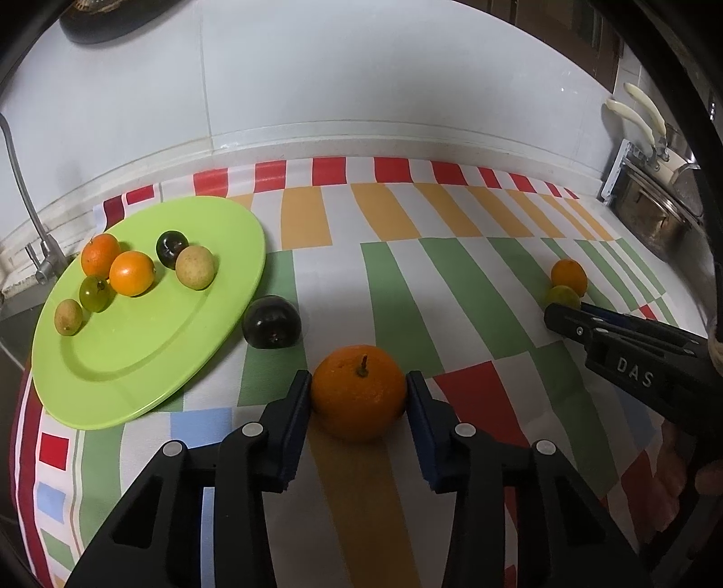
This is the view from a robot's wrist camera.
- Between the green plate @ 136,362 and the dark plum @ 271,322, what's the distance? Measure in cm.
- They're about 9.1cm apart.
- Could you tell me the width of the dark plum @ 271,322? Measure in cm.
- 3.0cm, roughly.
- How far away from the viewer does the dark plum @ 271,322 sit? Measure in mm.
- The camera is 128mm from the dark plum @ 271,322.
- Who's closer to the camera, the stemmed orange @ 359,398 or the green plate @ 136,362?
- The stemmed orange is closest.
